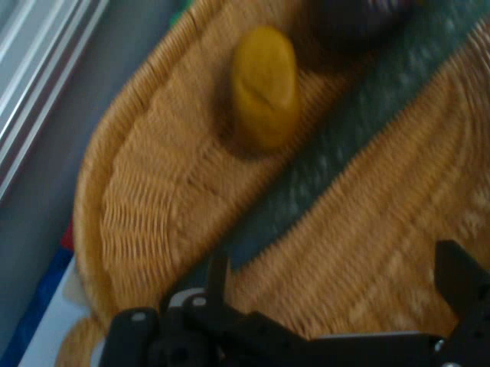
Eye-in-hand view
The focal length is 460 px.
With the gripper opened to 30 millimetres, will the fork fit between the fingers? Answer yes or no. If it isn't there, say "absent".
absent
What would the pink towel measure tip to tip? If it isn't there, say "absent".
absent
